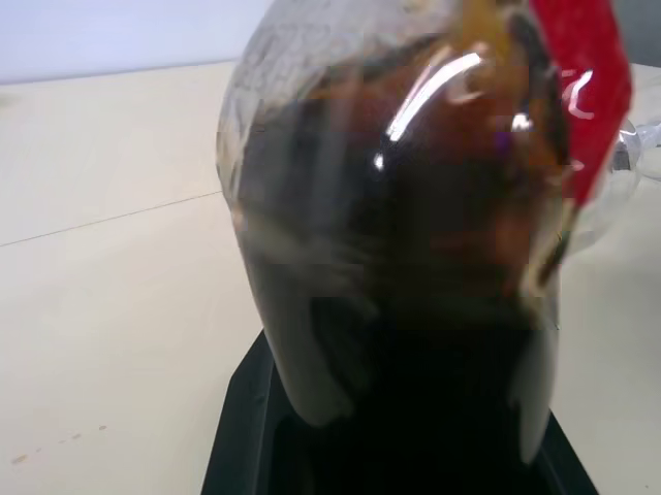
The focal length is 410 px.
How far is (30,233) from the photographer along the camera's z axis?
22.4cm

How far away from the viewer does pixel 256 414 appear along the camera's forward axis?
0.06 meters

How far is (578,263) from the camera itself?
19.7cm

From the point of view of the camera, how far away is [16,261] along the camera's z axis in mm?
203

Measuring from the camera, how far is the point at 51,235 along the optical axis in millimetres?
223

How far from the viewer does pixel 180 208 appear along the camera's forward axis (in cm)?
24.5

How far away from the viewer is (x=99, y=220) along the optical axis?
23.6 cm
